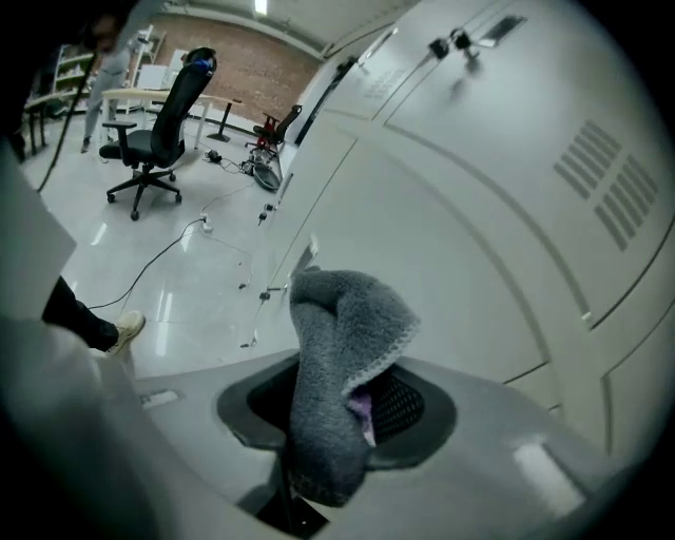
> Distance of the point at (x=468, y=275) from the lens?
82 millimetres
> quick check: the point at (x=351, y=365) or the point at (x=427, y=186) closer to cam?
the point at (x=351, y=365)
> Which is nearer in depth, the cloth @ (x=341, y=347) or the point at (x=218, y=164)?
the cloth @ (x=341, y=347)
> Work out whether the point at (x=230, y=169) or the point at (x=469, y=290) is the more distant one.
the point at (x=230, y=169)
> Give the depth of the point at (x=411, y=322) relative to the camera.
67 millimetres
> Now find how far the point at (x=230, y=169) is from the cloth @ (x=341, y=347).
2414 millimetres
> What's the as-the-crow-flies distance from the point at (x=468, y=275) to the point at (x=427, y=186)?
75 millimetres
